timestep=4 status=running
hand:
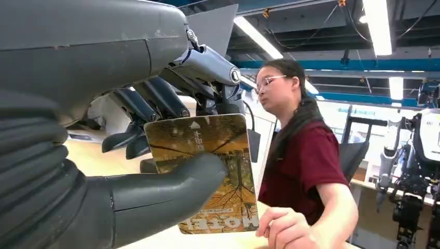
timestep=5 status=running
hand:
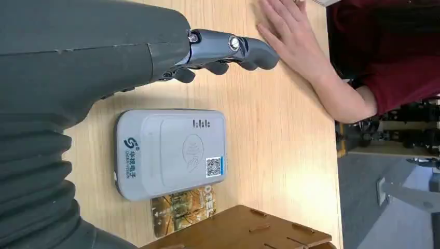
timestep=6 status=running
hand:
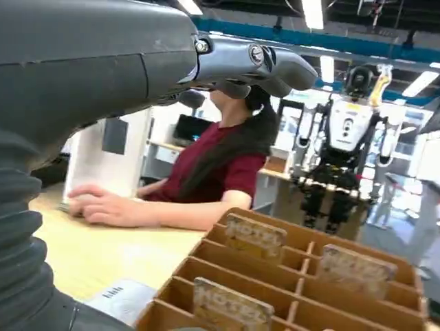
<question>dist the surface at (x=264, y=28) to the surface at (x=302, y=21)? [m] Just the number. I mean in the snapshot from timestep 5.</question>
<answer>0.07</answer>
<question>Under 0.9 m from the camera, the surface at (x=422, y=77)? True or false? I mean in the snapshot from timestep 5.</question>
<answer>true</answer>
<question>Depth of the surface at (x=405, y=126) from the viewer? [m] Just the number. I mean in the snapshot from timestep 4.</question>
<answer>1.71</answer>
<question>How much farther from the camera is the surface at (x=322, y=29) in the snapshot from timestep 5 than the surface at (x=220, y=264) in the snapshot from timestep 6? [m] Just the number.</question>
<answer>0.26</answer>
